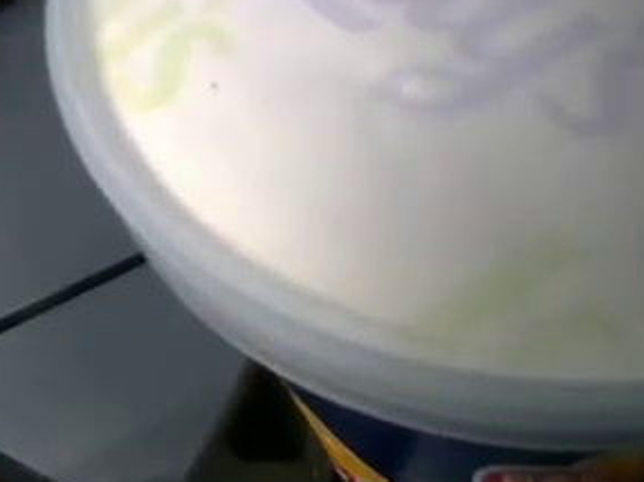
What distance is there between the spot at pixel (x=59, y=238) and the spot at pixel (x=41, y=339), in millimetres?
47 millimetres.
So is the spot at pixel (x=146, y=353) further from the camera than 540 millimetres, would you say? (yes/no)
No.
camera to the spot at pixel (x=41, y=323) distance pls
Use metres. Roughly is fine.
0.29 metres.
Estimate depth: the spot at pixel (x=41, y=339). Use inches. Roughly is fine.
11 inches.
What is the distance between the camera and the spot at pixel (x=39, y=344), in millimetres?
285 millimetres.
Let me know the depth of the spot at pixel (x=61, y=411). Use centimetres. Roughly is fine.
27 centimetres.
